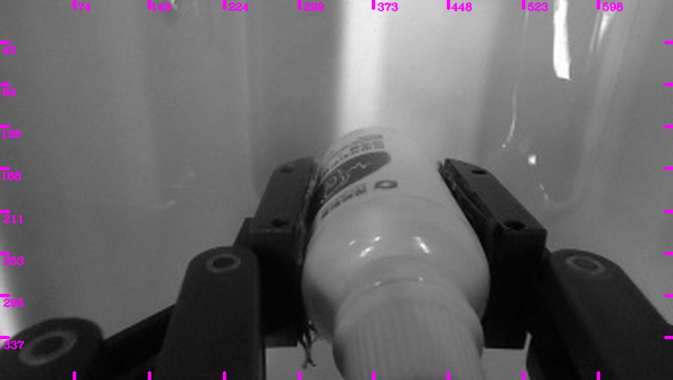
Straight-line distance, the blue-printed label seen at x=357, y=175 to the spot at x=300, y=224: 1.5 centimetres.
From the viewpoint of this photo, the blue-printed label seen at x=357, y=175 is 8.4 centimetres away.
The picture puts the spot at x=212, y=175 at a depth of 18.6 centimetres.
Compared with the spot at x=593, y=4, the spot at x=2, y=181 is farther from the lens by 4.2 centimetres.
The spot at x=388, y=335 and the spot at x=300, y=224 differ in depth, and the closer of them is the spot at x=388, y=335.
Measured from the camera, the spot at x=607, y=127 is 16.8 centimetres away.
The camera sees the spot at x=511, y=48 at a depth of 15.8 centimetres.
